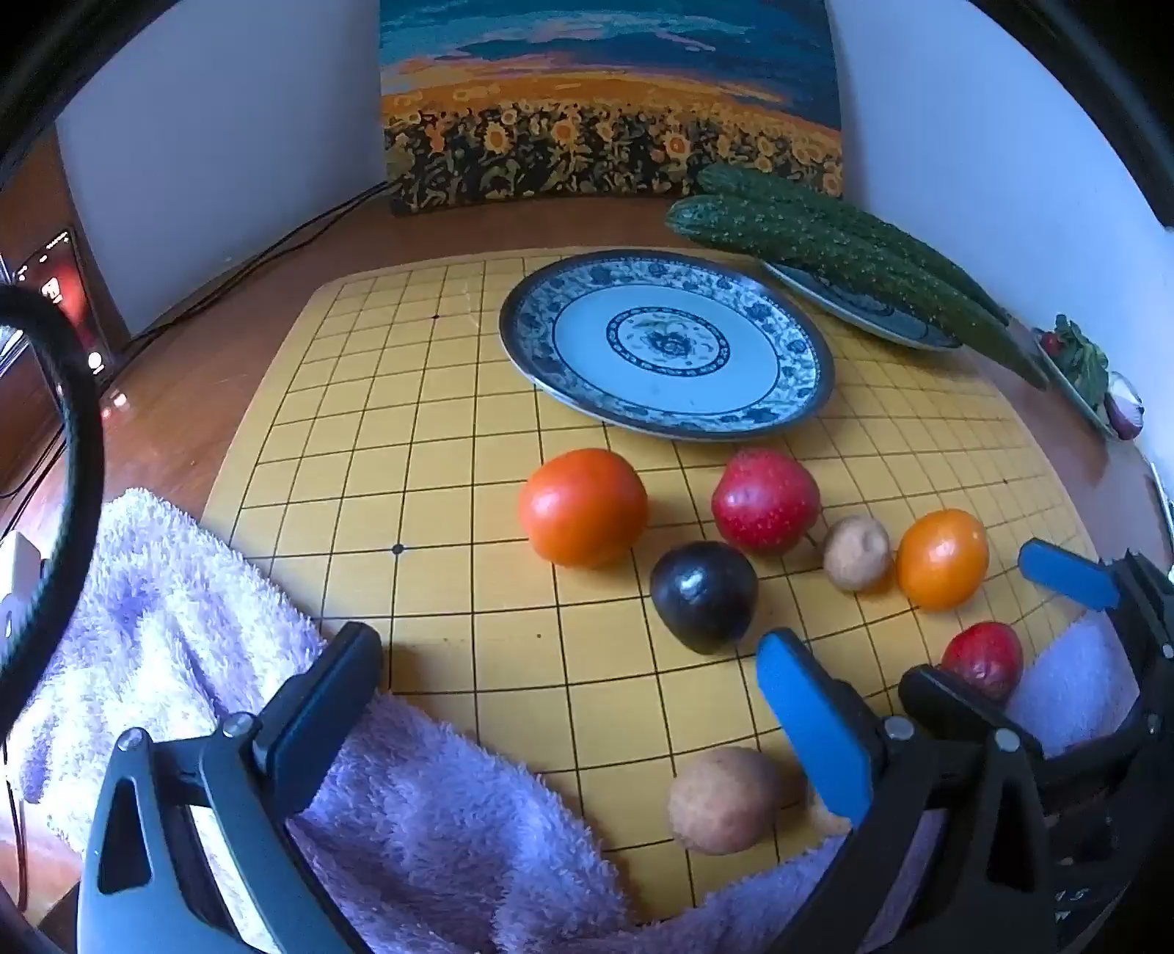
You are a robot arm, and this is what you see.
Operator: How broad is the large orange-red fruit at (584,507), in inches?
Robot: It's about 1.3 in across.
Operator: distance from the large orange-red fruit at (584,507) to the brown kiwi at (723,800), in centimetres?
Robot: That's roughly 7.4 cm.
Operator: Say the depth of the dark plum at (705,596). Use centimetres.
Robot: About 9.8 cm from the camera.
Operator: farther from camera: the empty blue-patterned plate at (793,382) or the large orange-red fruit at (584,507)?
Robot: Farther: the empty blue-patterned plate
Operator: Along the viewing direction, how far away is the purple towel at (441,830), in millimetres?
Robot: It's about 77 mm away.
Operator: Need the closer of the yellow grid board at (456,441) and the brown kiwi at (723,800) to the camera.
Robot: Should be the brown kiwi.
